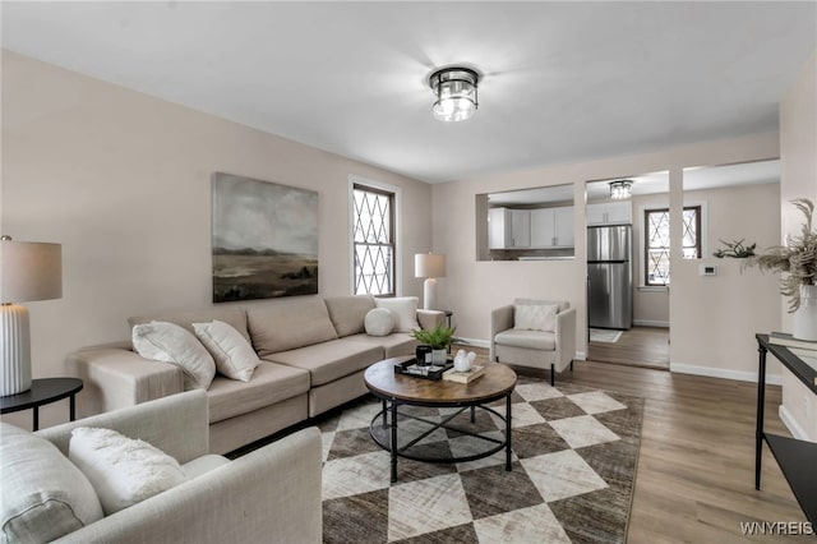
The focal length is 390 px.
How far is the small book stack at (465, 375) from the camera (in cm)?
247.0
